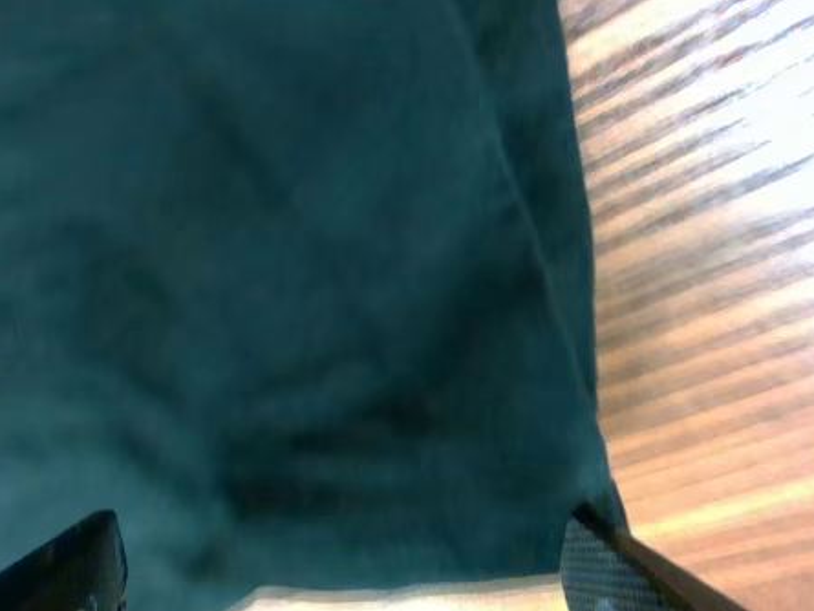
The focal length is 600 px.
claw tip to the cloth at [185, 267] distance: 51 millimetres
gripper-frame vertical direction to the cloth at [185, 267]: up
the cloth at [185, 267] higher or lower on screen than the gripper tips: higher
